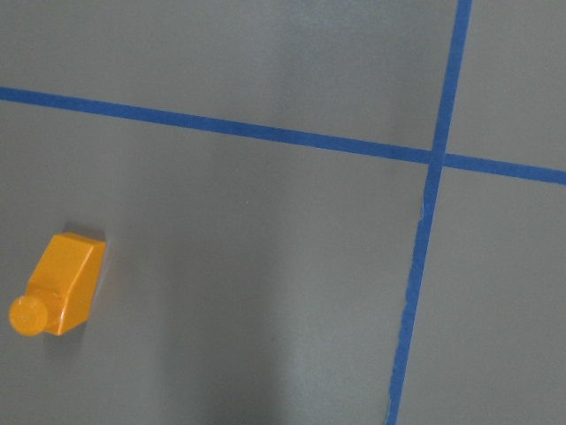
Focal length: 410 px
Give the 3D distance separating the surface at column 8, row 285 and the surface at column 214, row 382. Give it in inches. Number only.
7.1
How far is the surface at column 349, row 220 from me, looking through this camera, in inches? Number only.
12.0
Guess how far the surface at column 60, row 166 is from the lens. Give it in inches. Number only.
12.4
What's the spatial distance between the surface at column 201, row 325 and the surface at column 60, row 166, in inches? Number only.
6.4
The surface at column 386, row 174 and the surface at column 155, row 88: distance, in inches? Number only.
7.3
